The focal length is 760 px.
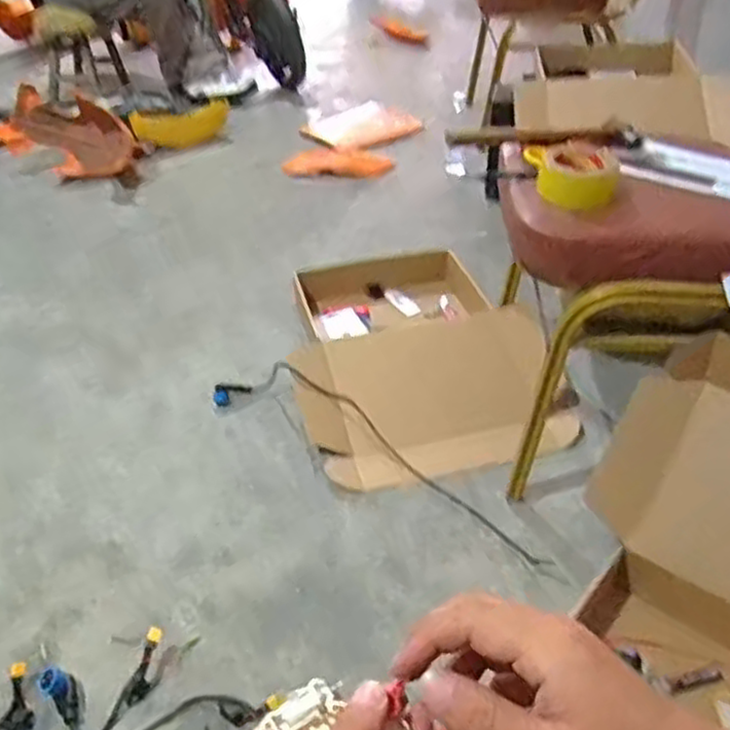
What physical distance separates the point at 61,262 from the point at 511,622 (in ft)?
5.933

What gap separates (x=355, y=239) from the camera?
209.5 centimetres

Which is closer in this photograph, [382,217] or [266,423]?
[266,423]

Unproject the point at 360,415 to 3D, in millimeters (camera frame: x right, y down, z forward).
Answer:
(-8, 91, 1355)

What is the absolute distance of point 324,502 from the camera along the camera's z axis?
4.050 ft

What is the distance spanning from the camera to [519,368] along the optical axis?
54.82 inches

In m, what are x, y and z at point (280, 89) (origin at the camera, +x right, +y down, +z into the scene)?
(-0.308, -1.000, 2.759)

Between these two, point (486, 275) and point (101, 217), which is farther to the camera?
point (486, 275)

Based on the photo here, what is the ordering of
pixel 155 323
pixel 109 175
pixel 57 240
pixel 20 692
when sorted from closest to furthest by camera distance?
pixel 20 692 → pixel 155 323 → pixel 57 240 → pixel 109 175

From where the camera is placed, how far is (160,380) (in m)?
1.496

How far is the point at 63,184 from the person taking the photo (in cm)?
220.4

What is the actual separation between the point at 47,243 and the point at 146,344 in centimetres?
61.4

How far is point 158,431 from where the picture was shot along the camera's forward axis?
139.6 centimetres

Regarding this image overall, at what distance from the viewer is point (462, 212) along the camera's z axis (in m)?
2.347

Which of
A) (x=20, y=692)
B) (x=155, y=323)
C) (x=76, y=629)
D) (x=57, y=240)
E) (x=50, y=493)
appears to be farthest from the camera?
(x=57, y=240)

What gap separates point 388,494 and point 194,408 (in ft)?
1.405

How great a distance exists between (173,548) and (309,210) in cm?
116.0

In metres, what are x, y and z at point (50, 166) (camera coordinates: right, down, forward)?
(-0.918, -0.582, 2.219)

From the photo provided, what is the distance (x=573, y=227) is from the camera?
1.007 metres

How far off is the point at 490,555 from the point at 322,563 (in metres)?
0.253

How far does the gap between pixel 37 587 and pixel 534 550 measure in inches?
29.16

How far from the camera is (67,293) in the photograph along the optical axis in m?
1.793

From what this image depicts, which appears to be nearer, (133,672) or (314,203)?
(133,672)
